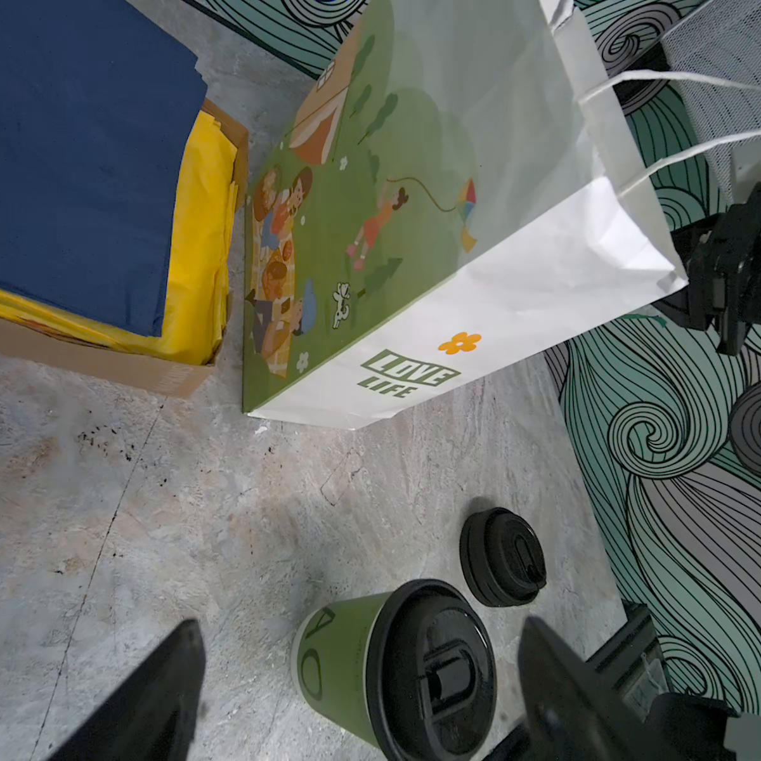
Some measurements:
the cardboard box at pixel (18, 344) horizontal side vs hand: Left
axial distance tip to the cardboard box at pixel (18, 344): 0.157 meters
the cardboard box at pixel (18, 344) height off gripper centerline, wrist view: Up: 0.006 meters
